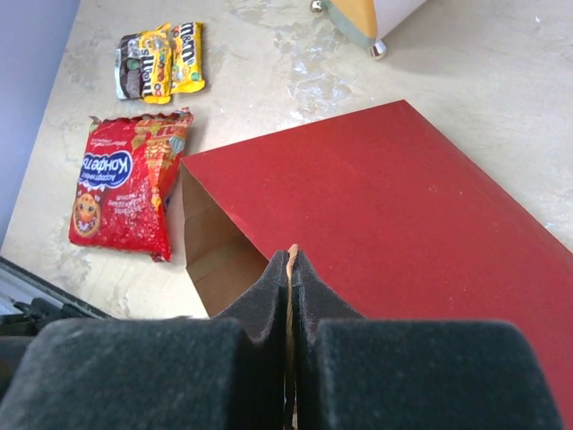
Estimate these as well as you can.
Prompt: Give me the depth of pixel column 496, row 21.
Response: 42.7cm.

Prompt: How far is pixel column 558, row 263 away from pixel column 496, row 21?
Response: 31.2cm.

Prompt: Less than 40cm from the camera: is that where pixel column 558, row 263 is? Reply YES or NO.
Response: YES.

